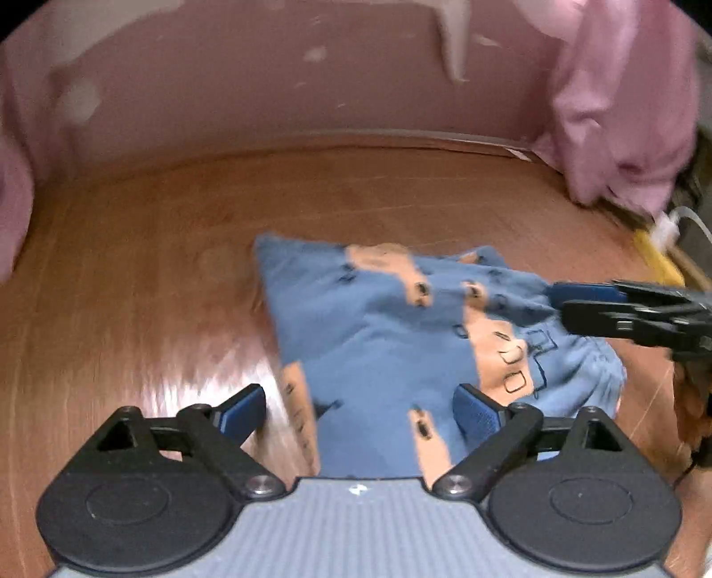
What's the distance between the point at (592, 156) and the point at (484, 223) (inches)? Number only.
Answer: 14.4
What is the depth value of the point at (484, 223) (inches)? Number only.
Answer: 13.4
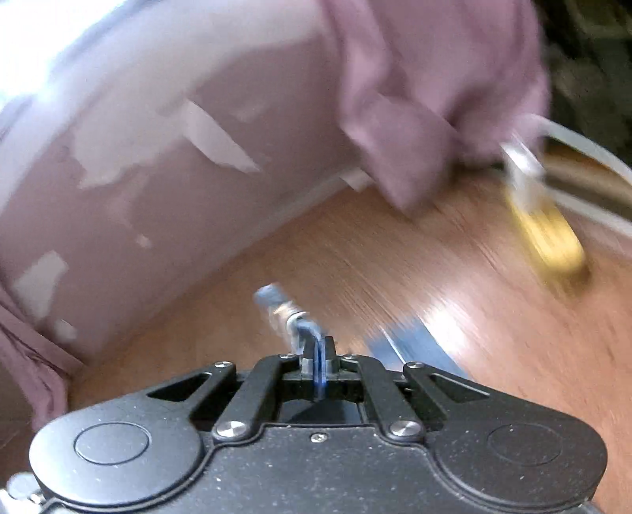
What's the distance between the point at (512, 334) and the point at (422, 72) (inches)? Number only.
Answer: 15.3
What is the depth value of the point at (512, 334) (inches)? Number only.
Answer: 8.0
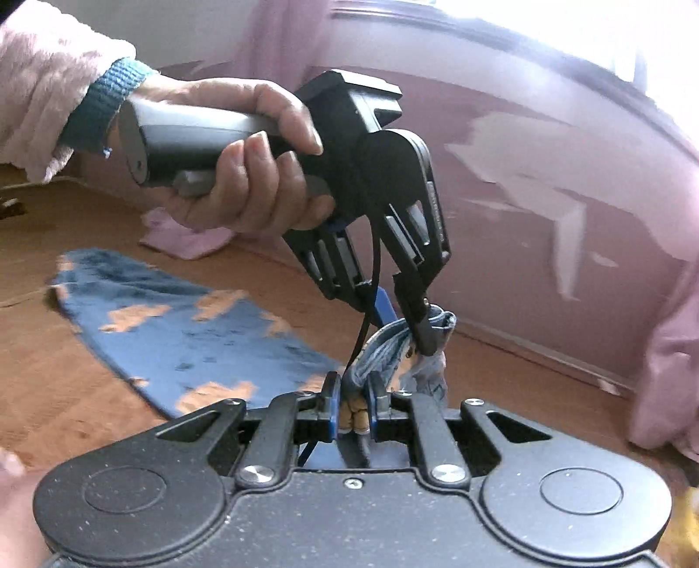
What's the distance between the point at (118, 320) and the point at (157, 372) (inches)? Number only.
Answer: 4.0
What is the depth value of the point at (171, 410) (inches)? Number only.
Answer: 9.0
